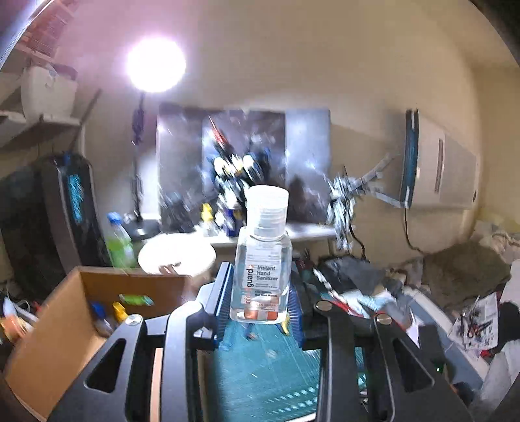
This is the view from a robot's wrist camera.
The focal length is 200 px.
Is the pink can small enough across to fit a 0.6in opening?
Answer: This image doesn't seem to have a pink can in it.
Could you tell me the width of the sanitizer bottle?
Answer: I'd put it at 1.0in.
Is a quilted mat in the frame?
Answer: Nope
